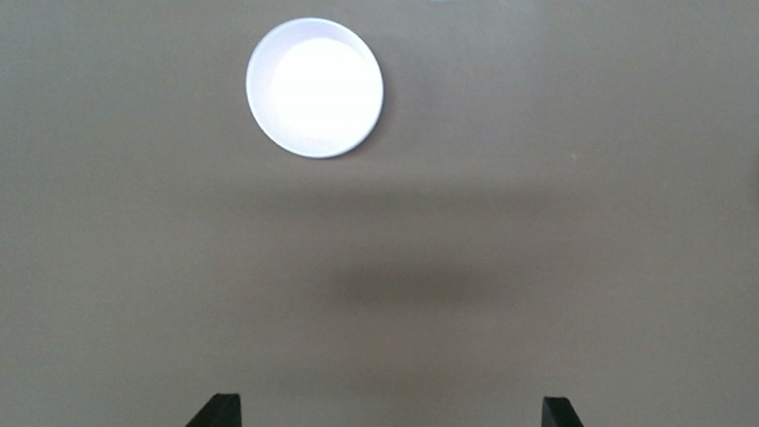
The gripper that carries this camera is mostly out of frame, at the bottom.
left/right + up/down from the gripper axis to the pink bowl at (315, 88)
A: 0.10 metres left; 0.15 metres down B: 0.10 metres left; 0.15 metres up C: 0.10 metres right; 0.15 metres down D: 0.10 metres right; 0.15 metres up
B
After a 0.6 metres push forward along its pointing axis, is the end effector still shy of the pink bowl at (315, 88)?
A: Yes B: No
B
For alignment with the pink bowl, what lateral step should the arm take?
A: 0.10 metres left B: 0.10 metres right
A
